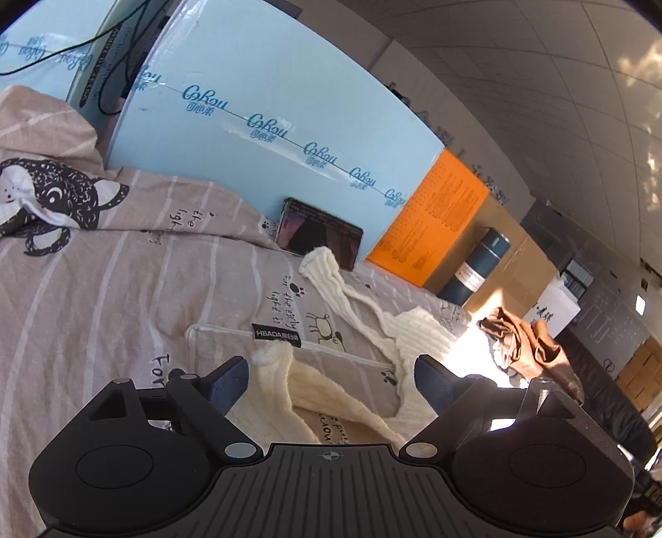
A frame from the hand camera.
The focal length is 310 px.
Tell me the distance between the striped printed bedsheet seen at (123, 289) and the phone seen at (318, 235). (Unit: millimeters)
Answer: Approx. 305 mm
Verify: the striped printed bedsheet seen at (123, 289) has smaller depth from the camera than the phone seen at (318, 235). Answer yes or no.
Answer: Yes
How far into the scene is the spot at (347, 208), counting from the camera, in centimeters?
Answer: Approx. 47 cm
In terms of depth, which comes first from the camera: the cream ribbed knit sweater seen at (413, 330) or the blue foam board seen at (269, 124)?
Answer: The blue foam board
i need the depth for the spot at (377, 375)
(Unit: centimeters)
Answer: Approx. 29 cm
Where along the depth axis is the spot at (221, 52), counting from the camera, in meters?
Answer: Approx. 0.24 m
